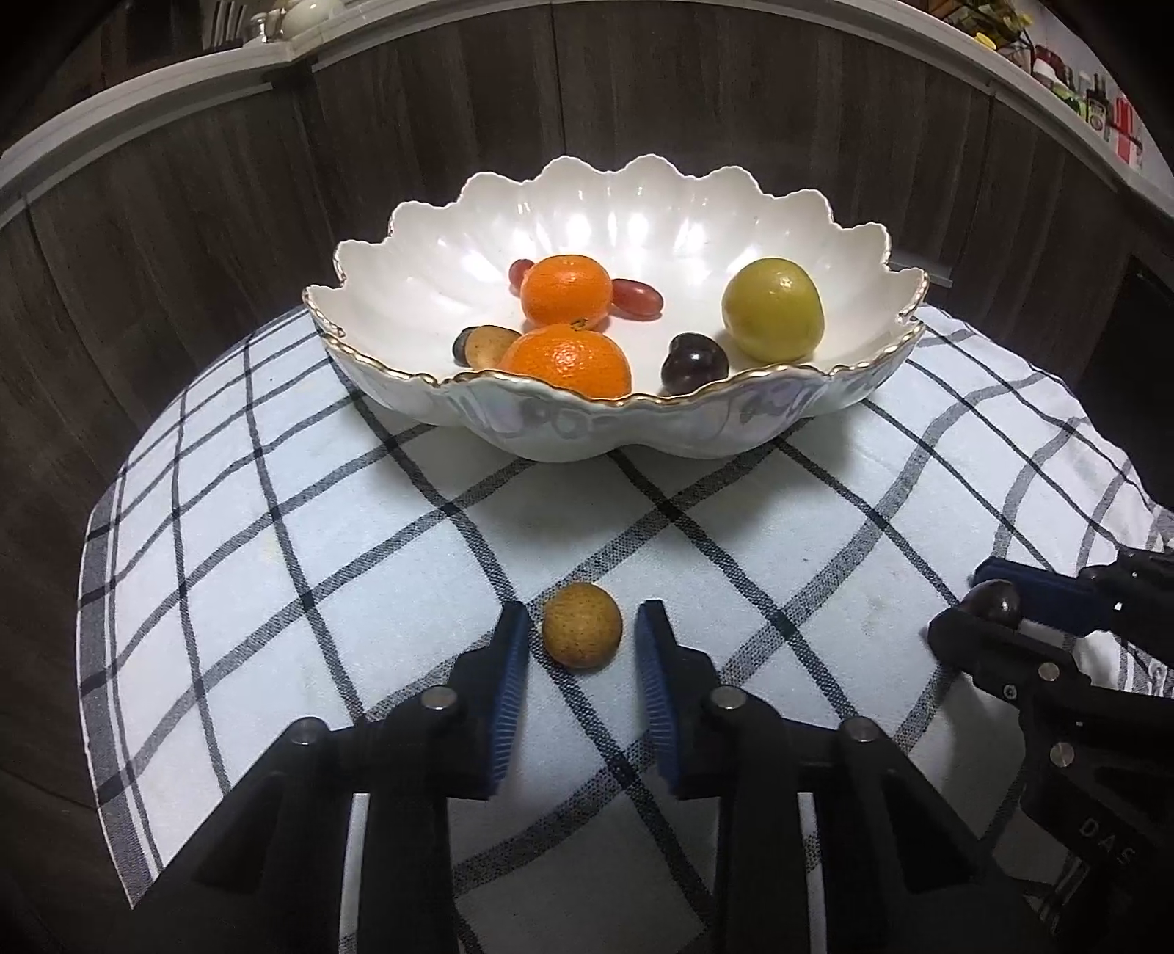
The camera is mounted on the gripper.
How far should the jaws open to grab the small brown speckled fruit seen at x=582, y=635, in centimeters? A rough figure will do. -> roughly 2 cm
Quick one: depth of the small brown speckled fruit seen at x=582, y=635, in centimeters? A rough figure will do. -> The depth is 11 cm.
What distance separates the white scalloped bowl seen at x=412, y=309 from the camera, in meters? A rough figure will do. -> Estimated at 0.21 m.
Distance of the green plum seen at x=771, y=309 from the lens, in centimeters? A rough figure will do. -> 16 cm or so.
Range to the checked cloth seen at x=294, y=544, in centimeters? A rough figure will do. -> The camera is 15 cm from the checked cloth seen at x=294, y=544.
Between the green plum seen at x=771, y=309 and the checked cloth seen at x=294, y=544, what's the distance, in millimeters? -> Approximately 214 mm.
